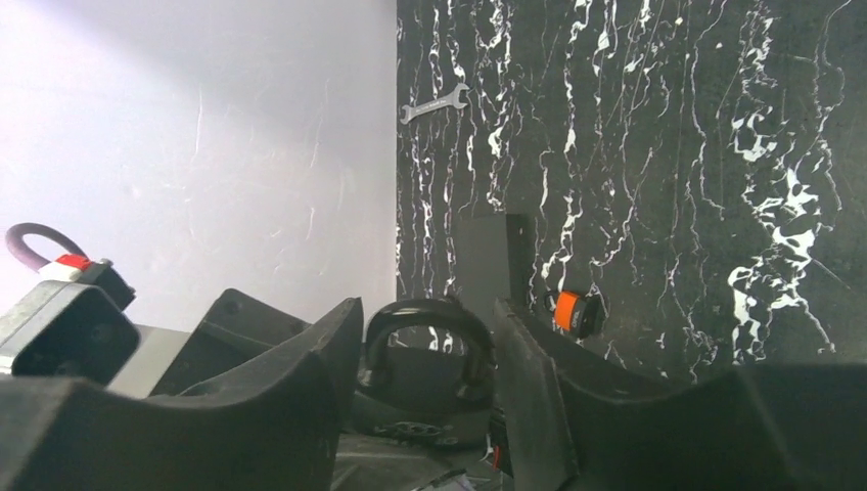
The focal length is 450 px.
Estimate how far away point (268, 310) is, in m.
0.213
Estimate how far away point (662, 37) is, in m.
0.434
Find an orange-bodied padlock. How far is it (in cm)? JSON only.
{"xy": [573, 307], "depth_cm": 51.0}
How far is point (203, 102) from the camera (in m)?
0.682
